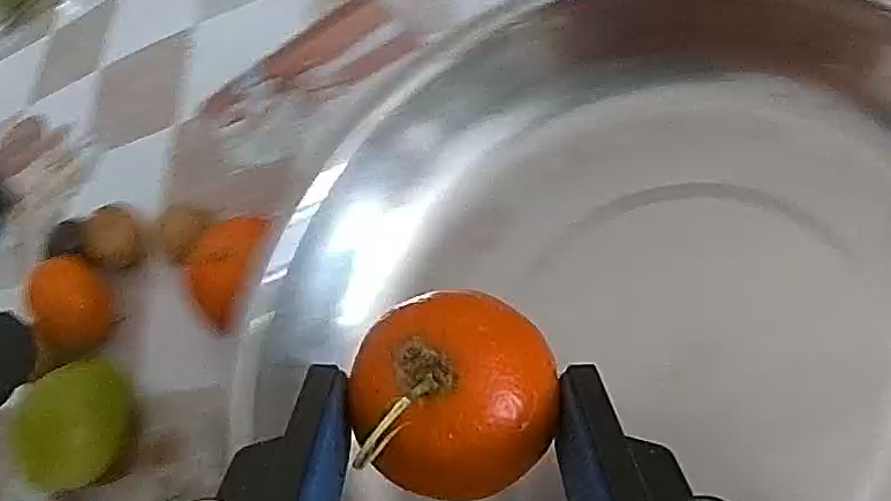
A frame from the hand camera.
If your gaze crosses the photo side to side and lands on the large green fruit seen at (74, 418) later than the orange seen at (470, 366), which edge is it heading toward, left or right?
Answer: Left
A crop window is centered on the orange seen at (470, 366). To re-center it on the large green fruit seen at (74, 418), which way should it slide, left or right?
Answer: Left
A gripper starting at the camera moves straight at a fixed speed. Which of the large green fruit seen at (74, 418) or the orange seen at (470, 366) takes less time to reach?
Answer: The orange
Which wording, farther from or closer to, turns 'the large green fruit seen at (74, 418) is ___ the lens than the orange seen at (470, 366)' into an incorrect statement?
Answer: Closer to
